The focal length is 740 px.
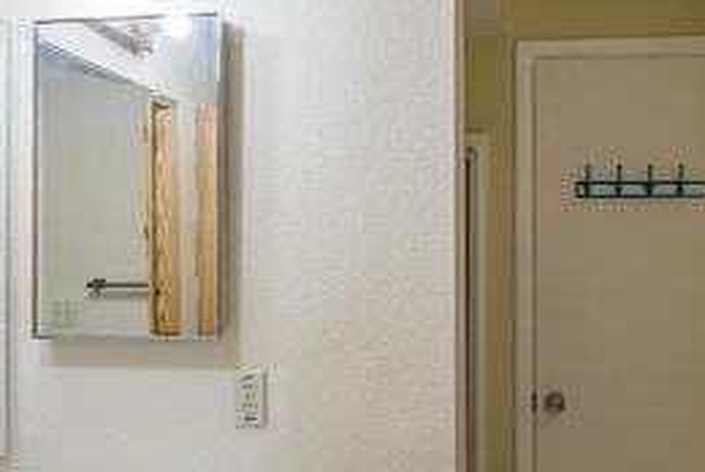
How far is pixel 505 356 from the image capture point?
2.50 m

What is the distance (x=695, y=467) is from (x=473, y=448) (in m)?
0.77

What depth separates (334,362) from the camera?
161cm

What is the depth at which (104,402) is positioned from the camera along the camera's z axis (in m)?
1.77

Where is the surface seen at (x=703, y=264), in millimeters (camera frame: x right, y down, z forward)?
(1198, 94, 2324)

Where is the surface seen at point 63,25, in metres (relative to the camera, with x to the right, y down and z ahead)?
(-0.60, -0.45, 1.85)

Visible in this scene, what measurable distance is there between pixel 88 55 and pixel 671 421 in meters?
1.99

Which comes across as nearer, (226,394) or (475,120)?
(226,394)

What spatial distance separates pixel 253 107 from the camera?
171 centimetres

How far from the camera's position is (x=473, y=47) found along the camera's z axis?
2.64 m

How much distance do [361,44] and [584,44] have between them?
119cm

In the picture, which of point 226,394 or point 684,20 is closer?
point 226,394

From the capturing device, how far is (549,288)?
247cm

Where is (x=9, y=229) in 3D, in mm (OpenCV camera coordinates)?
(-731, -4, 1868)

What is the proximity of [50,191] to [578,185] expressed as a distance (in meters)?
1.56

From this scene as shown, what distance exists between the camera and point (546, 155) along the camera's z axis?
8.24 ft

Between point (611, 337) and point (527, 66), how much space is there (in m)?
0.99

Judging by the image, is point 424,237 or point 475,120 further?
point 475,120

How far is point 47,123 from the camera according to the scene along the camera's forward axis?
1.86 m

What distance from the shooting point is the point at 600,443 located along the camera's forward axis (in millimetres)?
2379

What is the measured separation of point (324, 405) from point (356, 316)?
0.67 feet
